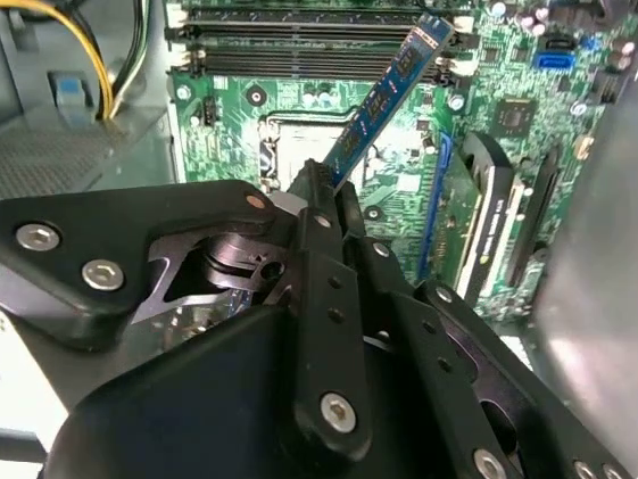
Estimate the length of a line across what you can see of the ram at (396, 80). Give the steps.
Real span ≈ 6.0 cm
Endpoints: (333, 170), (440, 19)
Span in the image = √((440 - 333)² + (170 - 19)²) = 185 px
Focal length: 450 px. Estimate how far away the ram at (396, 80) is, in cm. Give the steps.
Depth = focal length · real span / span in the image = 450 · 6.0 / 185 = 14.6 cm
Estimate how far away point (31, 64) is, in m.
0.278
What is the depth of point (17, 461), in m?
0.220
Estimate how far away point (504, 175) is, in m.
0.203
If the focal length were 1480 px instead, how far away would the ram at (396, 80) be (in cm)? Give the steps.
Depth = focal length · real span / span in the image = 1480 · 6.0 / 185 = 48.0 cm
